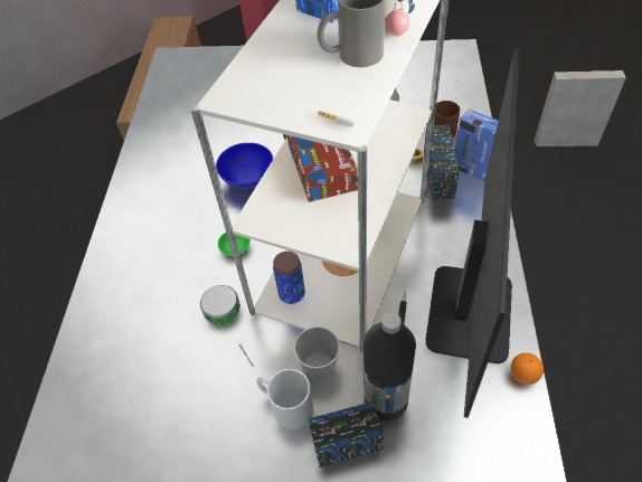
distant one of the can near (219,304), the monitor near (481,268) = the can
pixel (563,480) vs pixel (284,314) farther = pixel (284,314)
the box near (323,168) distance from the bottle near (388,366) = 0.38 m
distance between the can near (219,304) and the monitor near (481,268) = 0.56 m
